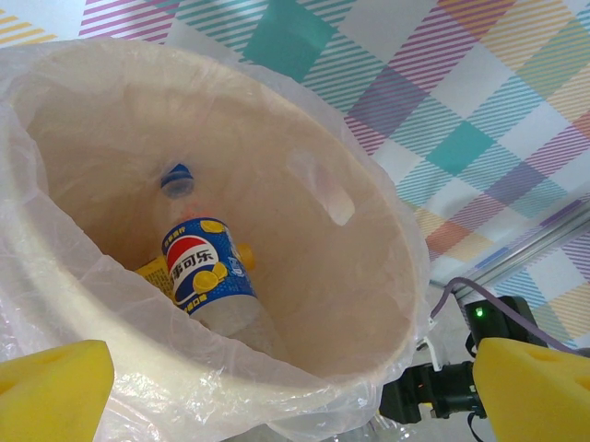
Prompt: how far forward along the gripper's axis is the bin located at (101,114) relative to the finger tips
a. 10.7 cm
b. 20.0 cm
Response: b

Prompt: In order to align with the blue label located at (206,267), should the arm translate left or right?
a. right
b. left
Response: b

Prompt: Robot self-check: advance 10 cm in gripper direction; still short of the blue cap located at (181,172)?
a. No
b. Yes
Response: b

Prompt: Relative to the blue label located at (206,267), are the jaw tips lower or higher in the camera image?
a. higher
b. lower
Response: b

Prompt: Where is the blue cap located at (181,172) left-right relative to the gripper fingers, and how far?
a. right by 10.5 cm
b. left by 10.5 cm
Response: b

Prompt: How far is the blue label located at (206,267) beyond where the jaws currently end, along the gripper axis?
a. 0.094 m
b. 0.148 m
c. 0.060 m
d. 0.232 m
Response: b

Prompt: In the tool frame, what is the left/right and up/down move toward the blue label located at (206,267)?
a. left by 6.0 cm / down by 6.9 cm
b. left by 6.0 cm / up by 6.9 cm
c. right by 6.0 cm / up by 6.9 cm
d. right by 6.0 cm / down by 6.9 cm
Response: a

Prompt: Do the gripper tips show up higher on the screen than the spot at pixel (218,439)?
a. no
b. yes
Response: b

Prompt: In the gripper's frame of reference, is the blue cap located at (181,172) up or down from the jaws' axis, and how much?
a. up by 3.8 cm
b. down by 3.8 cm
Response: b

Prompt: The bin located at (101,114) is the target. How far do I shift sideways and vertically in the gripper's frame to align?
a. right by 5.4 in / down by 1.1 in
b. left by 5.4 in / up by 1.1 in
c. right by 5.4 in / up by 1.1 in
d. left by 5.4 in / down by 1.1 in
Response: b

